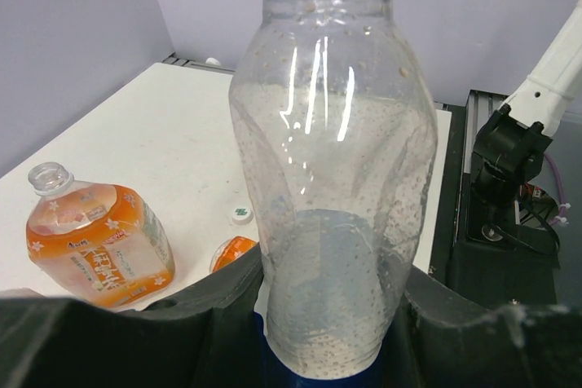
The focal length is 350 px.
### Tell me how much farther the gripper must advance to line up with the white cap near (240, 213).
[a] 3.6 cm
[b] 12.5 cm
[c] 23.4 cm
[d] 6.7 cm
c

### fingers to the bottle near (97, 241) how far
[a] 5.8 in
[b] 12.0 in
b

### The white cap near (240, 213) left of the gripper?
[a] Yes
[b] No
a

